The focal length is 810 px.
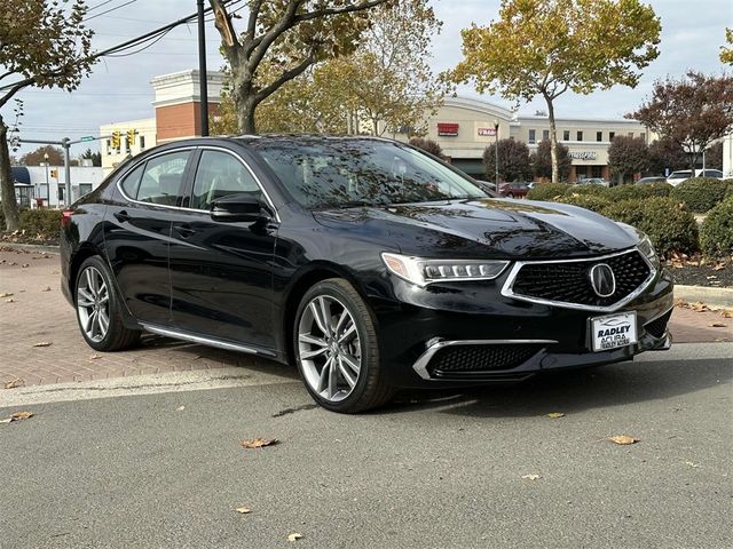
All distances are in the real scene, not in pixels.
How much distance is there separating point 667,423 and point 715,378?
47.3 inches

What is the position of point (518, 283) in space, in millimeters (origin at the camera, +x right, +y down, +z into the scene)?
(781, 44, 4191)

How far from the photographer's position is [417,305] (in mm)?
4188

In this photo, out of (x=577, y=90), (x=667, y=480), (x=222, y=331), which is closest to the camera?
(x=667, y=480)

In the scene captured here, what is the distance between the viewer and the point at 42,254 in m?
17.1

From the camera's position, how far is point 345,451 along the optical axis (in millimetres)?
4086

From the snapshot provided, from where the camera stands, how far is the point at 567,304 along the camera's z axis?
4230 mm

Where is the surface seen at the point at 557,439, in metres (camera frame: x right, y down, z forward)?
(0.96, 0.84, 4.11)

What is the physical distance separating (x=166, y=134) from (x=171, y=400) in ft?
238

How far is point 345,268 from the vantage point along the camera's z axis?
4496 millimetres

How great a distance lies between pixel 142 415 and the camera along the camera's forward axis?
16.3 feet

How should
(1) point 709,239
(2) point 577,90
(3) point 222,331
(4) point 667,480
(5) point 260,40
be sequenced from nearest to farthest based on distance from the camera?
(4) point 667,480
(3) point 222,331
(1) point 709,239
(5) point 260,40
(2) point 577,90

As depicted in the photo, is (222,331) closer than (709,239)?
Yes

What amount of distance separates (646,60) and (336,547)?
100 ft

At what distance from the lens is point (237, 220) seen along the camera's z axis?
5191 mm

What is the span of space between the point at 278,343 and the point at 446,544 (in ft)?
7.29

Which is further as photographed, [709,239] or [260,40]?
[260,40]

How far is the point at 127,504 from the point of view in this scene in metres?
3.55

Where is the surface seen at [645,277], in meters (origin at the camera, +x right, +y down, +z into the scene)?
(1.60, 0.02, 4.68)

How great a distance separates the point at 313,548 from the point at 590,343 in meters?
1.98

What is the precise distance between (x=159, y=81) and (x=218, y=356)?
2828 inches

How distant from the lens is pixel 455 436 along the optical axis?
4262 mm

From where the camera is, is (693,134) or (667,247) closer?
(667,247)
